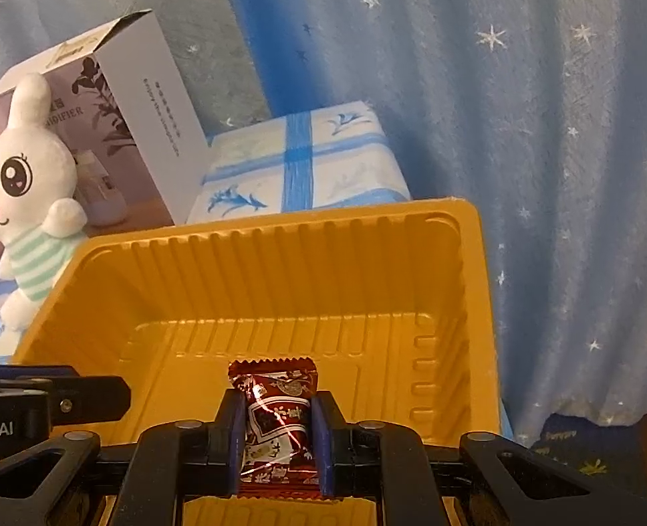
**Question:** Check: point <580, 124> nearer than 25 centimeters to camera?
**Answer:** No

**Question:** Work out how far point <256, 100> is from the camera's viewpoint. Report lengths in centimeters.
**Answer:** 58 centimeters

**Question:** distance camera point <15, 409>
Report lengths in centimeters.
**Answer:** 11 centimeters

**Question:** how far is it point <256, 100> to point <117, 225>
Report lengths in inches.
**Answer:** 10 inches

